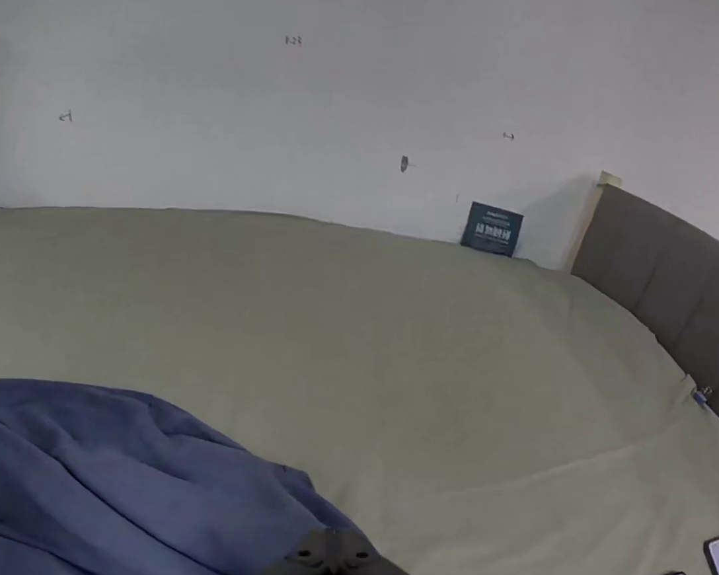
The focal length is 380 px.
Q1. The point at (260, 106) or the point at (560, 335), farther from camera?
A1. Given the point at (260, 106) and the point at (560, 335), the farther one from the lens is the point at (260, 106).

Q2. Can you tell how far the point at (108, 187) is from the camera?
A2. The point at (108, 187) is at a depth of 0.936 metres.

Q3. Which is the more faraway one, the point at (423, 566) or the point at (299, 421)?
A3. In terms of distance to the camera, between the point at (423, 566) and the point at (299, 421) the larger belongs to the point at (299, 421).

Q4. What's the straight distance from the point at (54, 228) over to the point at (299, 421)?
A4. The real-world distance between the point at (54, 228) and the point at (299, 421) is approximately 0.837 metres.

